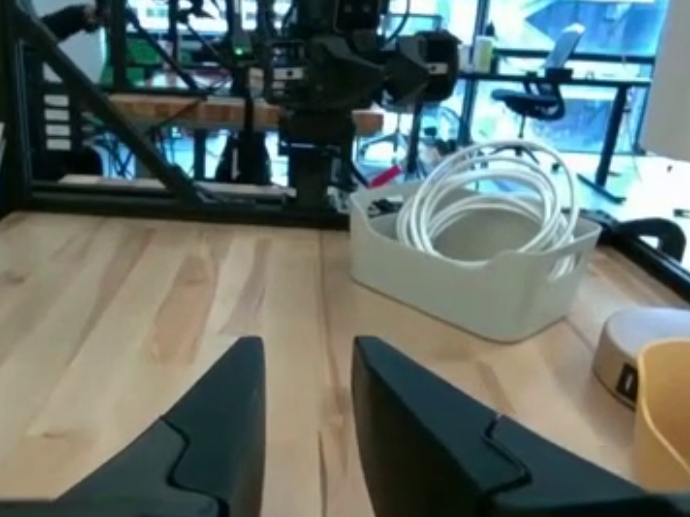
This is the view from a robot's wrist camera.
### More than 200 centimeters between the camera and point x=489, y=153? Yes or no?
No.

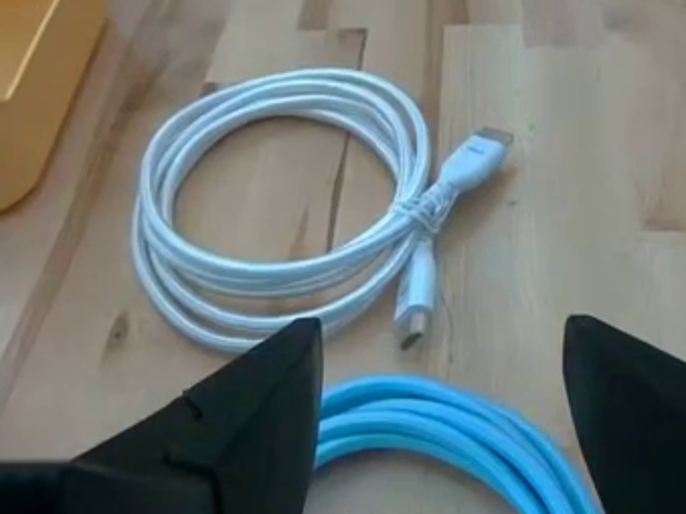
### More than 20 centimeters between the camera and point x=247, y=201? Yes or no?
Yes.

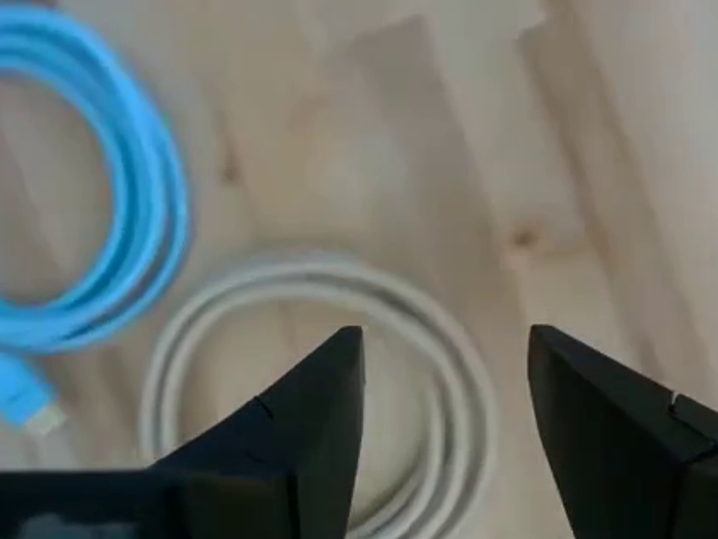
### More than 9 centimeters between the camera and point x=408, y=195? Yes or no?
Yes.

